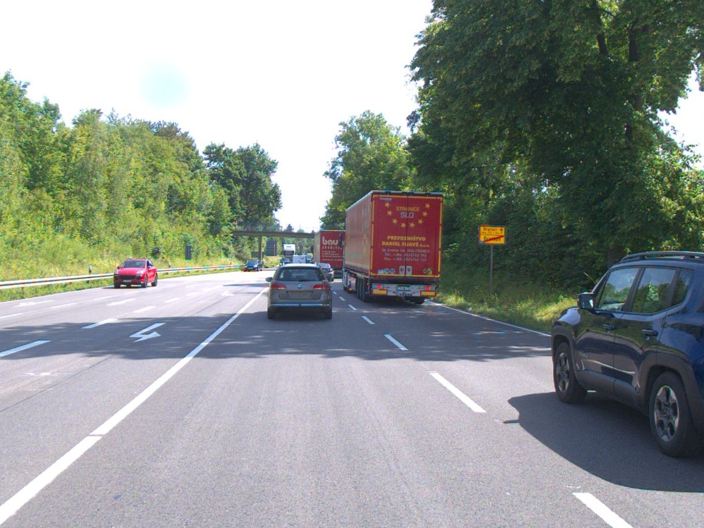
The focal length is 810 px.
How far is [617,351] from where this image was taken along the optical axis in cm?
803

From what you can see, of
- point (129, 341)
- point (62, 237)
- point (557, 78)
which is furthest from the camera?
point (62, 237)

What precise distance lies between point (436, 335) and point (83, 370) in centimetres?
819

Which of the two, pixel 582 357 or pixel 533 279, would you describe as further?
pixel 533 279

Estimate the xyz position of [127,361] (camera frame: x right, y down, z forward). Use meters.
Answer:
(-3.50, 1.44, 12.44)

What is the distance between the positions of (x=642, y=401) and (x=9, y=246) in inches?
1897

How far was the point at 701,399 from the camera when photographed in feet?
21.1

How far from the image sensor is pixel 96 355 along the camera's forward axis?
1339 centimetres

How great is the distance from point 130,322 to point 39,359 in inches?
317

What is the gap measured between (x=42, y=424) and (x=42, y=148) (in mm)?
65894

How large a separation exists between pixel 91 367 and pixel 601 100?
15482 mm

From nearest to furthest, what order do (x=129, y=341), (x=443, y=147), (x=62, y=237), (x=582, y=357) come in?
(x=582, y=357)
(x=129, y=341)
(x=443, y=147)
(x=62, y=237)

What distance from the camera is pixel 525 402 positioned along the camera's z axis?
30.7ft

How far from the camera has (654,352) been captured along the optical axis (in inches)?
283

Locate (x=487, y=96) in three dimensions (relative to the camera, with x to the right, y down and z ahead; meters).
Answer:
(3.65, -4.33, 21.95)

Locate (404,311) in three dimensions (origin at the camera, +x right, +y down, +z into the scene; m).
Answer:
(1.70, 1.47, 26.04)

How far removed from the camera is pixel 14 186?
58.1m

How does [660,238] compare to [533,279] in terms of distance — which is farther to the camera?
[533,279]

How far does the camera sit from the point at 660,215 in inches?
849

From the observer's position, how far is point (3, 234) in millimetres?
48886

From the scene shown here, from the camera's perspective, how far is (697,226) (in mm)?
21675

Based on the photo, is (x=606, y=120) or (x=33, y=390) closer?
(x=33, y=390)

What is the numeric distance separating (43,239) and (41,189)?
11746mm
